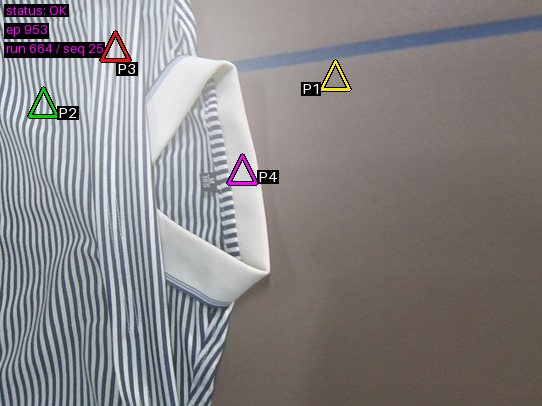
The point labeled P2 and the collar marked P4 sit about 19.6cm from each other.
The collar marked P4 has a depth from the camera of 28.3cm.
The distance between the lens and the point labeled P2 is 33.8cm.
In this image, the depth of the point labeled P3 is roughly 31.6cm.
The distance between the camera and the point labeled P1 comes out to 28.3cm.
